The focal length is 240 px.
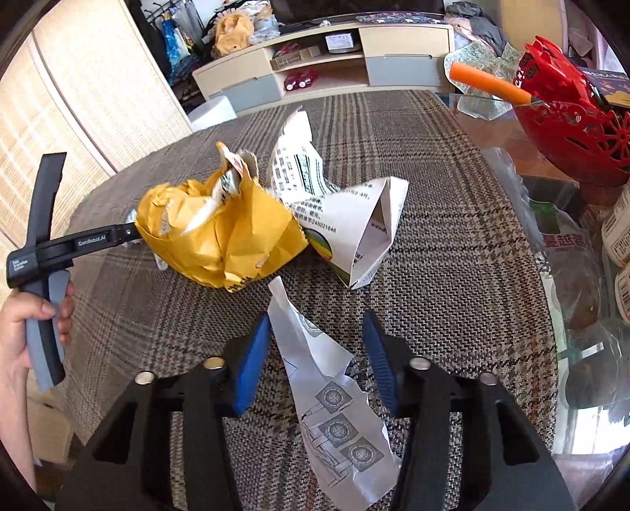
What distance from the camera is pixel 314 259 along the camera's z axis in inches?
6.31

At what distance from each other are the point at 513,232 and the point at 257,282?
0.184 m

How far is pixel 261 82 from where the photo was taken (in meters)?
1.090

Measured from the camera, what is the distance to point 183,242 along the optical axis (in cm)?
9.8

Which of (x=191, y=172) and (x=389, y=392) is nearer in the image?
(x=389, y=392)

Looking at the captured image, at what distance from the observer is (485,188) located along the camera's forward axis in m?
0.153

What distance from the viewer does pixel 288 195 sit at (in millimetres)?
132

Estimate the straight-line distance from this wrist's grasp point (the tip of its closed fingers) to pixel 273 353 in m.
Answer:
0.031

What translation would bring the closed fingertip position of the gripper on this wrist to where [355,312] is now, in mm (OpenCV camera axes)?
(22, -6, 5)

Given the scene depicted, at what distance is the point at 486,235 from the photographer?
0.135m

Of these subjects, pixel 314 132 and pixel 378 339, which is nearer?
pixel 378 339

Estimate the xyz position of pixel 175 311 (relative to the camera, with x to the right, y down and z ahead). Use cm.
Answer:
(-11.0, 4.2, 16.7)

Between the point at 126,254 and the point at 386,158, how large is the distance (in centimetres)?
30.8

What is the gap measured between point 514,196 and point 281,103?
4.487 feet

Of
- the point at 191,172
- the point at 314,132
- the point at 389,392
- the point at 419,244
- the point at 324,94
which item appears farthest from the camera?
the point at 324,94

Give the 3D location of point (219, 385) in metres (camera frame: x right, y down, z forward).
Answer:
(-0.031, 0.042, 0.068)

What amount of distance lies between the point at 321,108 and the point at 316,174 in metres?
0.210

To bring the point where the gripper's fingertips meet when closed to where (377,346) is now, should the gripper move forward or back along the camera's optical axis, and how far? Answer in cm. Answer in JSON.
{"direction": "back", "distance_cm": 3.8}

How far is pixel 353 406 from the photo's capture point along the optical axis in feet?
0.347

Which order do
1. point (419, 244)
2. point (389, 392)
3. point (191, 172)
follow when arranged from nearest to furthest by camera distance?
point (389, 392)
point (419, 244)
point (191, 172)

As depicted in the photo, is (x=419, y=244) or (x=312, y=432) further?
(x=419, y=244)

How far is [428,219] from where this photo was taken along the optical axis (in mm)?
154

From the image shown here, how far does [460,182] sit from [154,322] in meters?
0.278

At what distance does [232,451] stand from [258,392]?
0.144 feet

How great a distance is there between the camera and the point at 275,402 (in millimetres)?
116

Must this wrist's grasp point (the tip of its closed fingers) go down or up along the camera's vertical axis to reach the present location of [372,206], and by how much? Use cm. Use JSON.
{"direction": "up", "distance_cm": 5.9}

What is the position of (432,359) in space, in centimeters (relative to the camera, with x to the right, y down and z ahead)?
(6.2, 5.3, 10.9)
